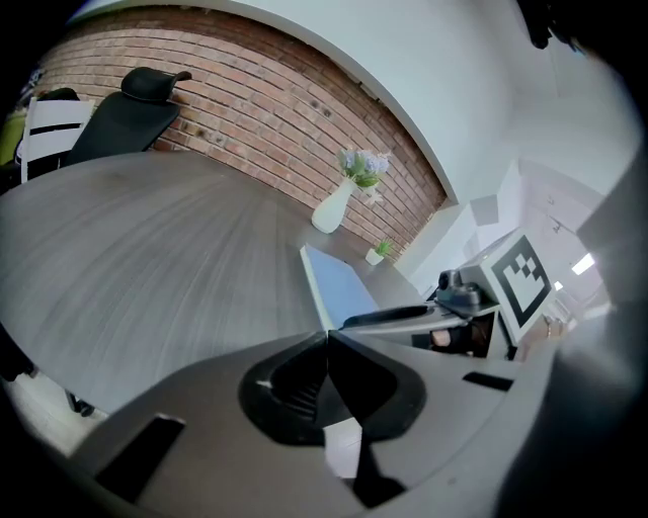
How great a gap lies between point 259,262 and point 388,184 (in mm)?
931

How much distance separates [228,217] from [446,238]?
1.341 m

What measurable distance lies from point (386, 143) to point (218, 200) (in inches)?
34.81

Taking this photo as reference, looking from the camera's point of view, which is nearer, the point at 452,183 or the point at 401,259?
the point at 452,183

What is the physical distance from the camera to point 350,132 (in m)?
0.632

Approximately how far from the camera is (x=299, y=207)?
0.651 meters

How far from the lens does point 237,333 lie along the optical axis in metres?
0.116

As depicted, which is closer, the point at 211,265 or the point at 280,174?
the point at 211,265

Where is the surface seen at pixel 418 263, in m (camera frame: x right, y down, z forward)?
(0.735, 0.033, 1.096)

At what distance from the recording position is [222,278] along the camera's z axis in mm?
150

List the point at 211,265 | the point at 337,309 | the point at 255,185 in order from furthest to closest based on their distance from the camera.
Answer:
1. the point at 255,185
2. the point at 337,309
3. the point at 211,265

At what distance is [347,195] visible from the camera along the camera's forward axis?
20.12 inches

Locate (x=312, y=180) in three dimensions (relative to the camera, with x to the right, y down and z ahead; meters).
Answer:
(-0.067, -0.405, 0.730)

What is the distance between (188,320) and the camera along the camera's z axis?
0.315 feet

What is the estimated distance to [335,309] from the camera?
0.213 m

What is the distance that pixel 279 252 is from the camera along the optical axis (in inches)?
10.36

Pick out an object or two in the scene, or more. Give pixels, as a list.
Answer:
- grey table (152, 264)

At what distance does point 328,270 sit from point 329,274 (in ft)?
0.038
